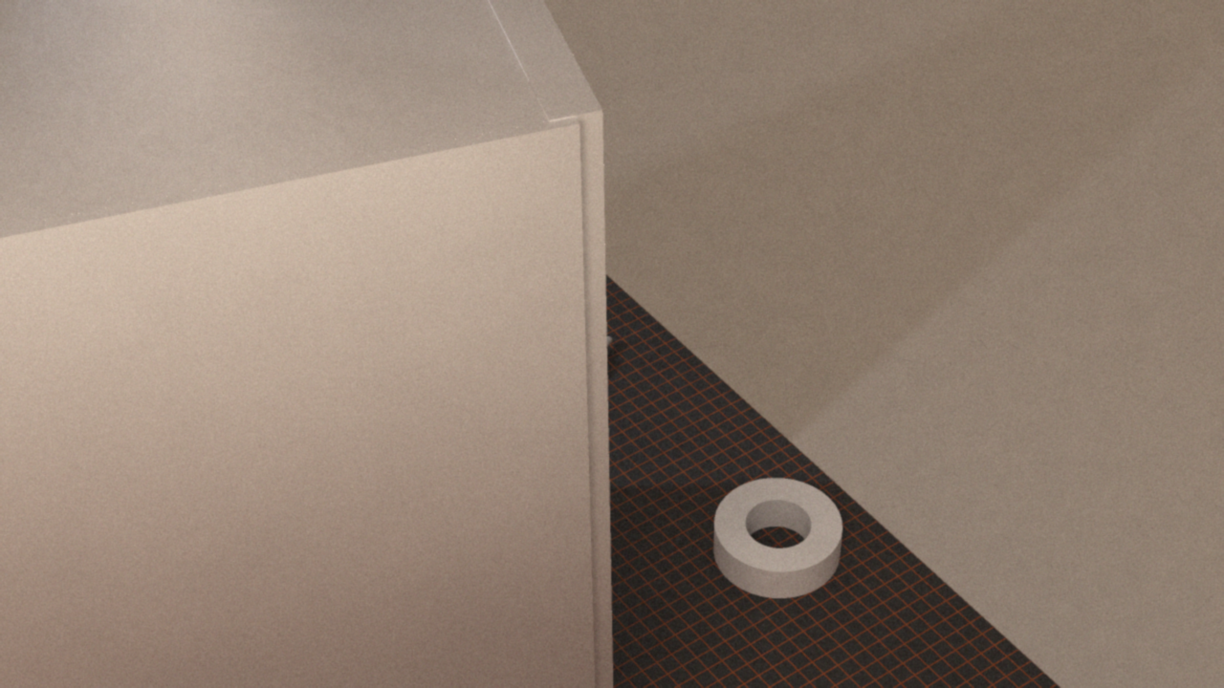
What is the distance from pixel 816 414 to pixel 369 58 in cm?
187.4

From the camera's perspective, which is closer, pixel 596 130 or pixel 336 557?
pixel 596 130

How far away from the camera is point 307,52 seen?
1.992 feet

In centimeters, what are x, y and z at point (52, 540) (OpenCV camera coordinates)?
(-16.7, 5.9, 62.0)

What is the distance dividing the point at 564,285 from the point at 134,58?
14.2 cm

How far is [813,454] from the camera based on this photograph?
2.396 m

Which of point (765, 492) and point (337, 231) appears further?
point (765, 492)

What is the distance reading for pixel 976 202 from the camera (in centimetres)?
273.9

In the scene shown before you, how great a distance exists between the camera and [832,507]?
3.320 ft

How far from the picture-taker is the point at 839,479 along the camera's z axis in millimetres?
2366

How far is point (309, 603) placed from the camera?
2.205 feet

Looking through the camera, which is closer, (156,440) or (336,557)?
(156,440)

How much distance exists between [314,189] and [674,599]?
18.61 inches

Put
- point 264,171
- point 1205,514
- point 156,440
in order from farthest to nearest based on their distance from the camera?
1. point 1205,514
2. point 156,440
3. point 264,171

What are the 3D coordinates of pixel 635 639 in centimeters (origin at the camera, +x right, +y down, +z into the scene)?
(1.1, 13.9, 97.7)

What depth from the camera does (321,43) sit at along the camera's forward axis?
61.0cm

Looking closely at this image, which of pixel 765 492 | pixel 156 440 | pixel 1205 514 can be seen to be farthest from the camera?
pixel 1205 514

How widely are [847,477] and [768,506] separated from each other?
1364 mm

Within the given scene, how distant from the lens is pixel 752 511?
1014mm

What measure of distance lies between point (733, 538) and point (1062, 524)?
1.389 meters

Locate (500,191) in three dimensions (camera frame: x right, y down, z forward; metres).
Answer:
(-0.031, -0.043, 0.586)

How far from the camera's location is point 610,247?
2.679 meters

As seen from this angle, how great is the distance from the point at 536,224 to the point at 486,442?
0.279 feet
